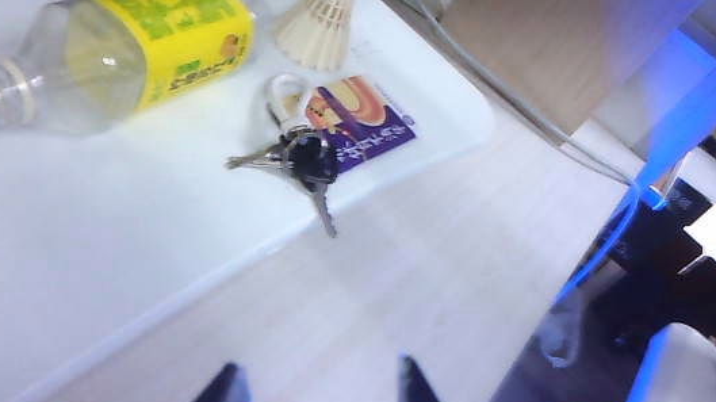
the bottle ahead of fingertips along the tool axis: 21.2 centimeters
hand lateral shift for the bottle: Left by 13.1 centimeters
